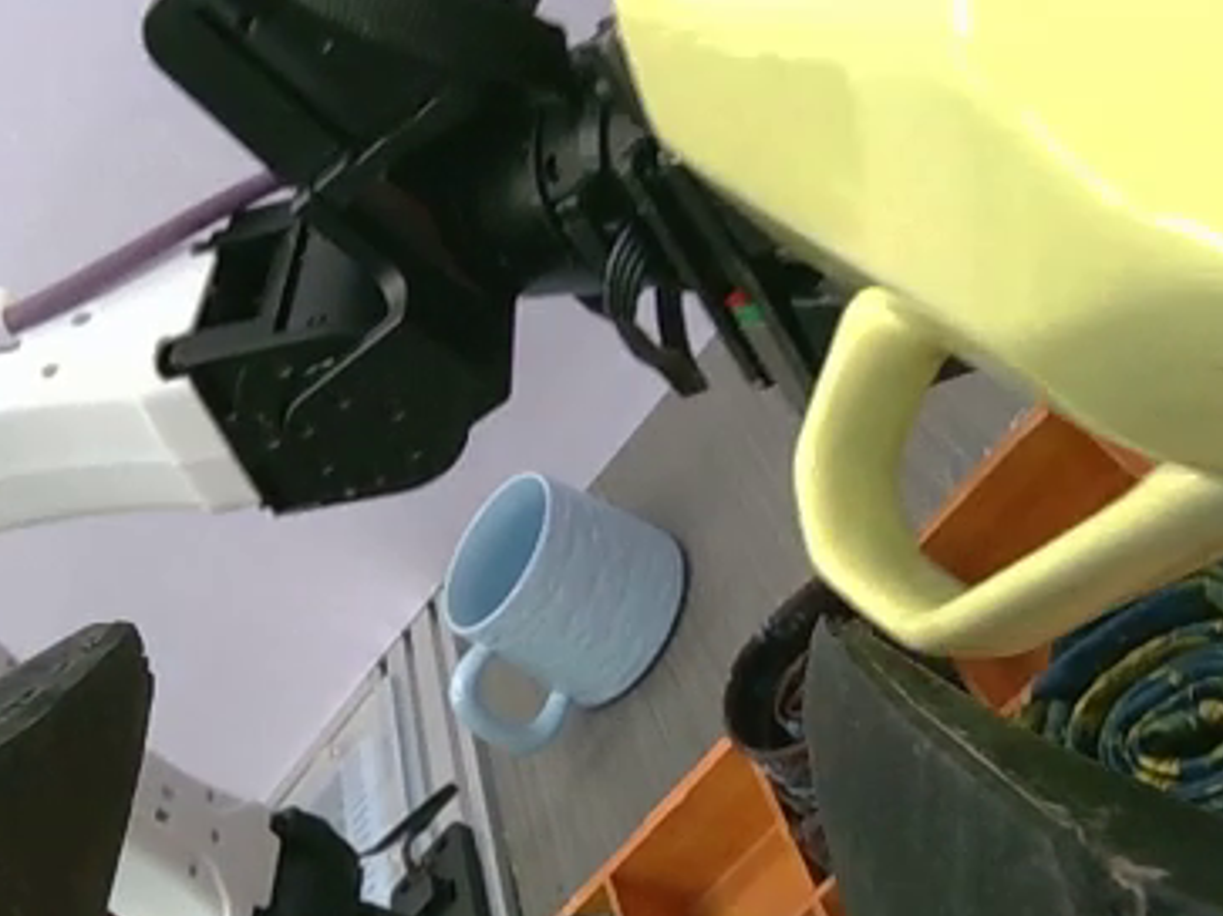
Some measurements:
What's the minimum gripper opening that fits around the light blue cup at (x=557, y=607)?
4.8 inches.
What depth would a depth sensor at the camera report for the light blue cup at (x=557, y=607)?
25.2 inches.
In three-dimensional space, how far apart are the light blue cup at (x=557, y=607) and the mug at (x=1116, y=1)?
22.3 inches.
